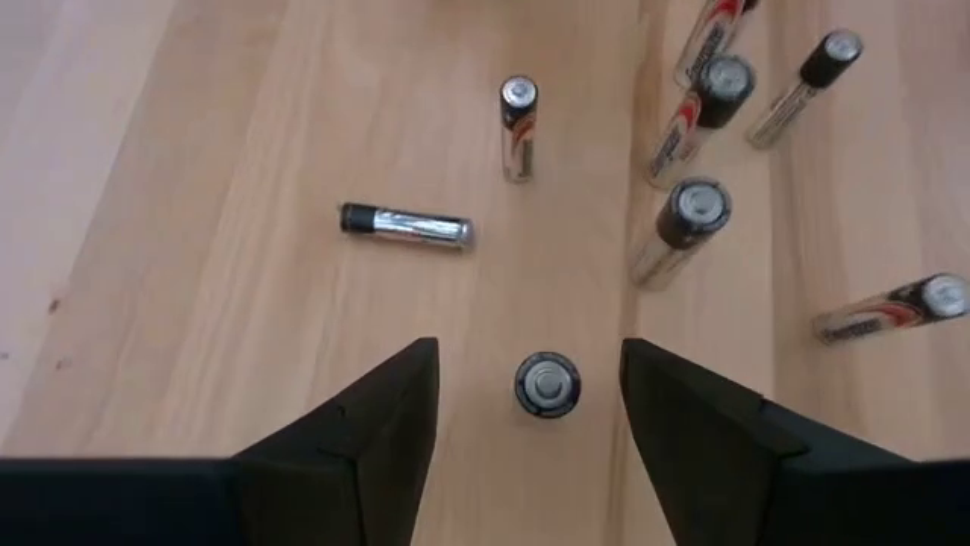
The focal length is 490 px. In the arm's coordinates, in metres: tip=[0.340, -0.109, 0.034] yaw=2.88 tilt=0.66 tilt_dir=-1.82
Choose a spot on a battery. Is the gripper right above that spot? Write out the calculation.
Battery: pixel (931, 301)
Where the gripper would land: (534, 363)
Gap right in the picture: about 0.090 m
Gap up in the picture: about 0.013 m
Picture right, in the arm's axes = (cos(yaw), sin(yaw)) = (cos(2.88), sin(2.88)) = (-0.966, 0.259)
Picture up, in the arm's axes = (-sin(yaw), cos(yaw)) = (-0.259, -0.966)
Move = gap right * picture right + gap up * picture up = 0.090 * (-0.966, 0.259) + 0.013 * (-0.259, -0.966) = (-0.090, 0.011) m
Target = tip + move = (0.340, -0.109) + (-0.090, 0.011) = (0.250, -0.098) m
Length of the move = sqrt((-0.090)^2 + 0.011^2) = 0.091 m
Lined up (within 0.02 m)? 0.091 >= 0.02, so no
